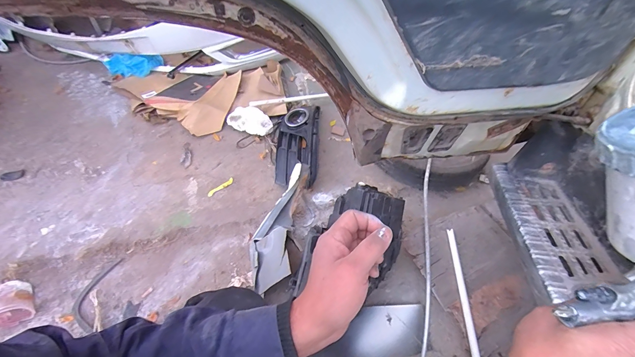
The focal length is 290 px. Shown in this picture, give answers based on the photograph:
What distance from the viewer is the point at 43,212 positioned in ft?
3.36

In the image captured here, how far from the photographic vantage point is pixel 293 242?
87.5 centimetres

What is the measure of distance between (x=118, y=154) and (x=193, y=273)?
628mm

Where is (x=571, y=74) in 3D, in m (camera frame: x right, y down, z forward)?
(0.382, -0.158, 0.439)

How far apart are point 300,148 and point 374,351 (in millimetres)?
770

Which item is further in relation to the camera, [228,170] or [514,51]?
[228,170]

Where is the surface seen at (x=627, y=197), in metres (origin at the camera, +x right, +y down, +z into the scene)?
(0.253, 0.016, 0.239)

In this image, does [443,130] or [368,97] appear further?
[443,130]

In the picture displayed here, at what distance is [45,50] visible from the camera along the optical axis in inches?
66.23

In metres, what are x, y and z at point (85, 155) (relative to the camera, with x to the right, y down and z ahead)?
(-0.977, -0.097, 1.205)

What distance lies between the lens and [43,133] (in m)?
1.26

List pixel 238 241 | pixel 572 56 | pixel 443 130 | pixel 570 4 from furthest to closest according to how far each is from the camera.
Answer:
pixel 238 241 > pixel 443 130 > pixel 572 56 > pixel 570 4

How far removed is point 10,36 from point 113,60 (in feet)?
2.57

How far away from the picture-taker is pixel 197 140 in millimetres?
1260

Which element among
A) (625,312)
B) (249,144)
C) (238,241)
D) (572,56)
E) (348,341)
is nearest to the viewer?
(625,312)

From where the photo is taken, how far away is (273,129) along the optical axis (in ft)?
4.20

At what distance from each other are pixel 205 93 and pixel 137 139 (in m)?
0.37

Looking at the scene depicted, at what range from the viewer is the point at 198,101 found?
1.32 m

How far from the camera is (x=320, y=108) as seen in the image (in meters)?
1.40

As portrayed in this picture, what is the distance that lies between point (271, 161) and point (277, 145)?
0.237ft

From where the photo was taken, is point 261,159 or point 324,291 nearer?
point 324,291

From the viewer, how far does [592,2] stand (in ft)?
1.17

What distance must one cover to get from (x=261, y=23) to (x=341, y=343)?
82.2cm
